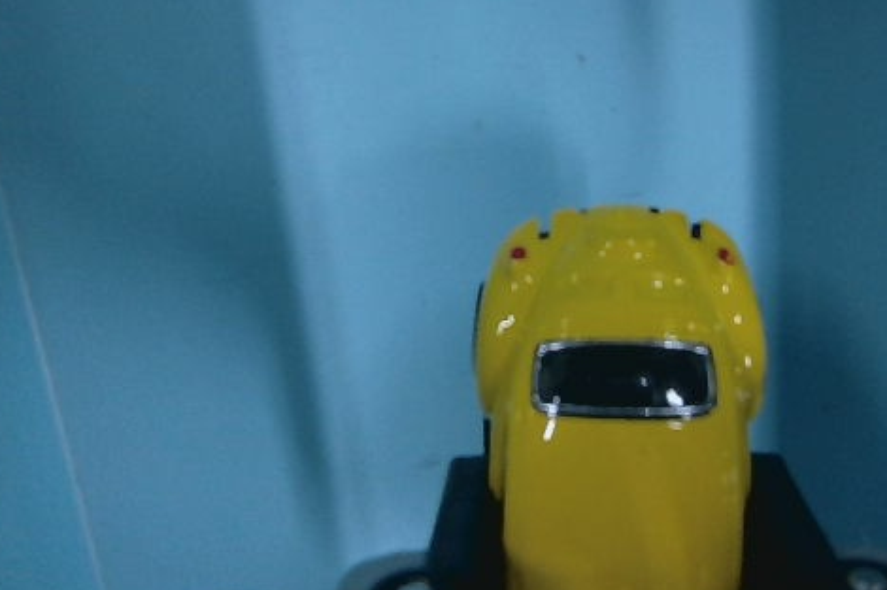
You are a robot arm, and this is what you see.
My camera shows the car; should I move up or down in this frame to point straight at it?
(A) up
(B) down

A

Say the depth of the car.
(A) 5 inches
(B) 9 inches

A

